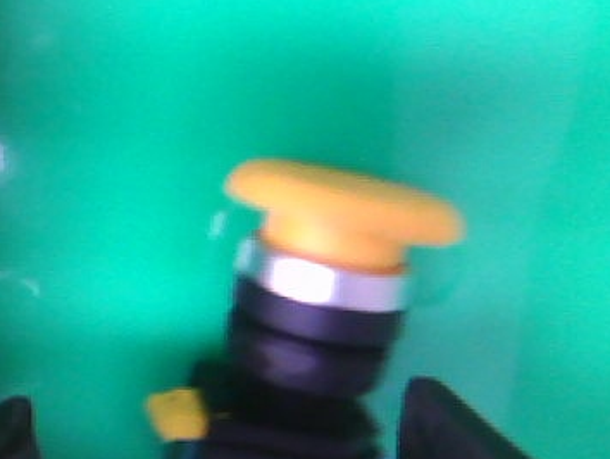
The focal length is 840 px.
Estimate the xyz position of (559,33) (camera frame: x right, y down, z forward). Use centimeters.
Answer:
(4.1, -3.2, 14.3)

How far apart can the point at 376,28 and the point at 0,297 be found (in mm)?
73

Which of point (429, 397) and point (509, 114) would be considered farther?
point (509, 114)

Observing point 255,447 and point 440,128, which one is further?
point 440,128

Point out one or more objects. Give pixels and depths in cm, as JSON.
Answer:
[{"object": "button", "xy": [302, 399], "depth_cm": 12.0}, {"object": "green belt", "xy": [186, 37], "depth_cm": 13.0}]

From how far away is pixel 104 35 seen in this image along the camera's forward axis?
0.417 ft

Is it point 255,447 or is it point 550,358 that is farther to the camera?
point 550,358

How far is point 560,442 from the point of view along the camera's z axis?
6.00 inches

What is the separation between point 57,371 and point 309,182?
0.051 metres

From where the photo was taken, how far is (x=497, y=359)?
0.148 metres

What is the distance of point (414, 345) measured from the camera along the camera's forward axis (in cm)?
14.4

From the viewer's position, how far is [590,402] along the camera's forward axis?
153mm

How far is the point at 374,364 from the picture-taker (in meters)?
0.123

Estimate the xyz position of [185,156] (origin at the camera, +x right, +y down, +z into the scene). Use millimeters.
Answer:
(-19, -12, 132)

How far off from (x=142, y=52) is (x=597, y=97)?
75mm

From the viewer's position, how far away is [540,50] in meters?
0.143

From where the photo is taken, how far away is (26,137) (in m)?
0.126

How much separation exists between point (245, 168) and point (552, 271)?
0.186 ft
